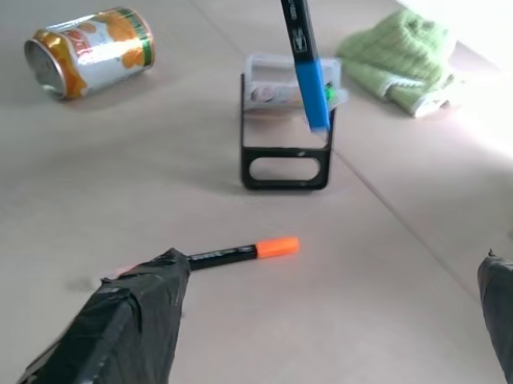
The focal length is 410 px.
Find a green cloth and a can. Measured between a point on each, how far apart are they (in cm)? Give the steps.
Green cloth: pixel (398, 57), depth ≈ 45.4 cm
Can: pixel (81, 55), depth ≈ 34.6 cm
Offset across the image ≈ 30.1 cm
Depth offset = 45.4 - 34.6 = 10.8 cm
Distance = √(offset across the image² + depth offset²) = √(30.1² + 10.8²) = 32.0 cm
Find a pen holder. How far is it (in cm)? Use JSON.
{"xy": [322, 154], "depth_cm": 31.8}
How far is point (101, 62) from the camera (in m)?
0.359
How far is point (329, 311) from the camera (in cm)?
26.6
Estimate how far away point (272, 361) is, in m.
0.238
